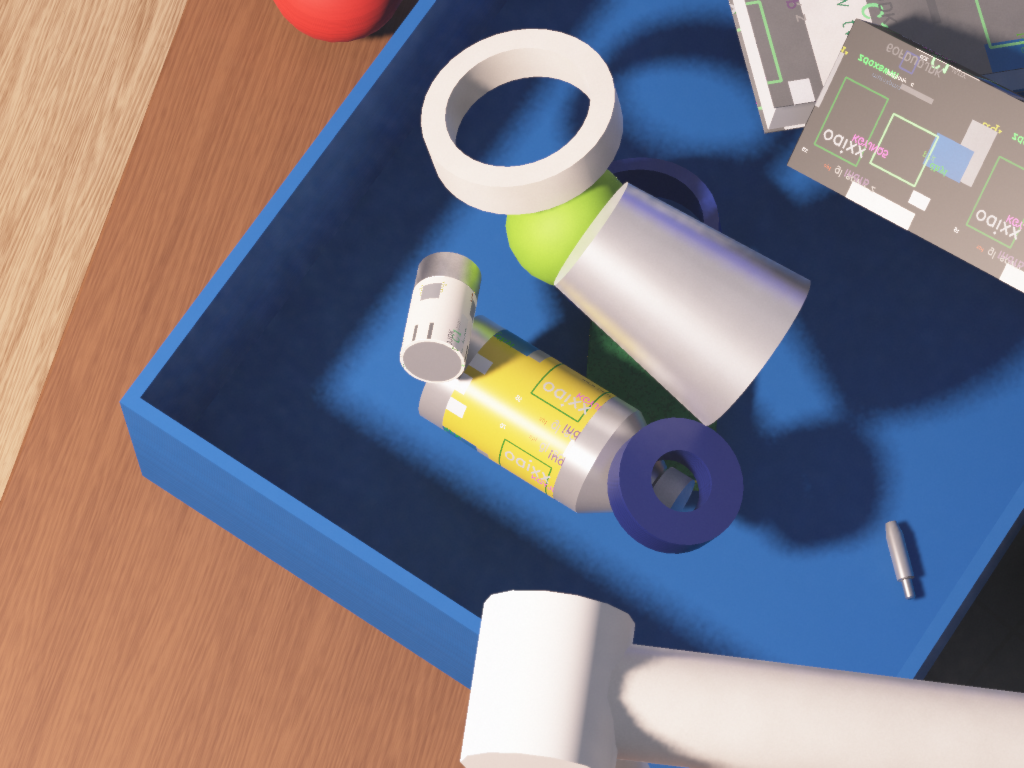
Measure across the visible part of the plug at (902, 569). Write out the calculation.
Actual size ≈ 4.3 cm
Opposite edges: (890, 521), (911, 599)
Size in pixels = √((911 − 890)² + (599 − 521)²) = 81 px
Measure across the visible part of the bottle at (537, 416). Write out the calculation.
Actual size ≈ 6.0 cm
Opposite edges: (506, 468), (568, 367)
Size in pixels = √((568 − 506)² + (468 − 367)²) = 119 px
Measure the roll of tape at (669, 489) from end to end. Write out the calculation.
Actual size ≈ 6.9 cm
Opposite edges: (621, 526), (728, 445)
Size in pixels = √((728 − 621)² + (526 − 445)²) = 134 px
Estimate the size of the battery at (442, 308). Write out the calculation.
Actual size ≈ 6.8 cm
Opposite edges: (428, 381), (453, 253)
Size in pixels = √((453 − 428)² + (381 − 253)²) = 130 px
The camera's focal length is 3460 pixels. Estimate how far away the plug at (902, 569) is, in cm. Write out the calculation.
Distance = focal length × actual size / size in pixels = 3460 × 4.3 / 81 = 183.7 cm
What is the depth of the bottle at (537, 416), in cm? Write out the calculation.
Distance = focal length × actual size / size in pixels = 3460 × 6.0 / 119 = 174.5 cm
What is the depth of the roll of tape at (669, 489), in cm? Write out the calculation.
Distance = focal length × actual size / size in pixels = 3460 × 6.9 / 134 = 178.2 cm
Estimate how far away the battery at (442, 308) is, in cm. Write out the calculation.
Distance = focal length × actual size / size in pixels = 3460 × 6.8 / 130 = 181.0 cm
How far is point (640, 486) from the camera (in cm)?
171.7
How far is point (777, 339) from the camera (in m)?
1.687
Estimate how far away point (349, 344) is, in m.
1.846
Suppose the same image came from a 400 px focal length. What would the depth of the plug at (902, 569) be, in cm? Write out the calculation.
Distance = focal length × actual size / size in pixels = 400 × 4.3 / 81 = 21.2 cm
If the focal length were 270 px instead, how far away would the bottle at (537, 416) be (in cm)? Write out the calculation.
Distance = focal length × actual size / size in pixels = 270 × 6.0 / 119 = 13.6 cm
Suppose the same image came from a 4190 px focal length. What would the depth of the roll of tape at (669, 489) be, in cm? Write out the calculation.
Distance = focal length × actual size / size in pixels = 4190 × 6.9 / 134 = 215.8 cm
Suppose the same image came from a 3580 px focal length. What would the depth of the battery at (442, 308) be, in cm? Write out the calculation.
Distance = focal length × actual size / size in pixels = 3580 × 6.8 / 130 = 187.3 cm
